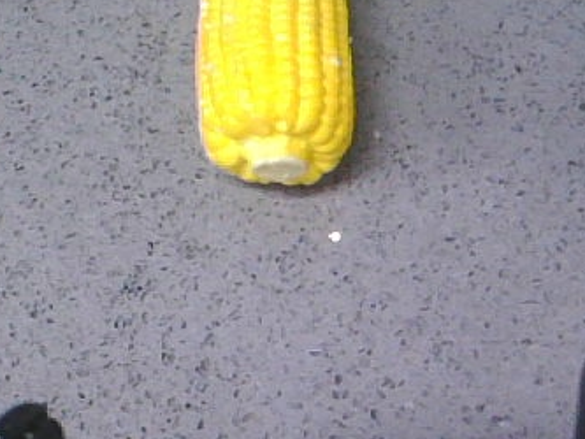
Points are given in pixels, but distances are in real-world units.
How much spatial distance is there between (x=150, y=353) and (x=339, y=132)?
0.297 feet

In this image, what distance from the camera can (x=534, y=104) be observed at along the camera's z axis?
12.11 inches

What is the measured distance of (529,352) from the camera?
0.264 meters

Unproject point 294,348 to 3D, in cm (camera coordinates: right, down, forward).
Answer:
(0.1, 4.0, 26.7)

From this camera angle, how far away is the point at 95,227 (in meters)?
0.290

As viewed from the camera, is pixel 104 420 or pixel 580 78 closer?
pixel 104 420

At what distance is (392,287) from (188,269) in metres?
0.066

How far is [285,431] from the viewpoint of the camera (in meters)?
0.255

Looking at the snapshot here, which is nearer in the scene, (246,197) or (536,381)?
(536,381)

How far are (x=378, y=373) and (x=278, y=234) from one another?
5.7 centimetres

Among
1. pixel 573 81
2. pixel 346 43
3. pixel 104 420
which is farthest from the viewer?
pixel 573 81

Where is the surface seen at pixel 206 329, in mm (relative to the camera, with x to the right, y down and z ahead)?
(-27, 34, 271)

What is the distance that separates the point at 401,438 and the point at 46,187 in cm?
14.5

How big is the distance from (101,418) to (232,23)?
0.421 ft

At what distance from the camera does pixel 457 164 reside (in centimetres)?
29.7

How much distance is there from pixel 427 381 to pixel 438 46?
12.9cm

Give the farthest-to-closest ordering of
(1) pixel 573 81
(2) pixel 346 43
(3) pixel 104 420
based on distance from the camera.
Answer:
(1) pixel 573 81 > (2) pixel 346 43 > (3) pixel 104 420

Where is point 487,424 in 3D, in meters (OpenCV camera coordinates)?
(0.057, 0.060, 0.254)

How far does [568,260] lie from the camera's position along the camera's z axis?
0.278 meters

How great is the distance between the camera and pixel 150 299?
27.7cm

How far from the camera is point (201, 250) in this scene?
0.284 meters

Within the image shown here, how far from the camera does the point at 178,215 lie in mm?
291

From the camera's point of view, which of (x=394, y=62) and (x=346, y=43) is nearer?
(x=346, y=43)
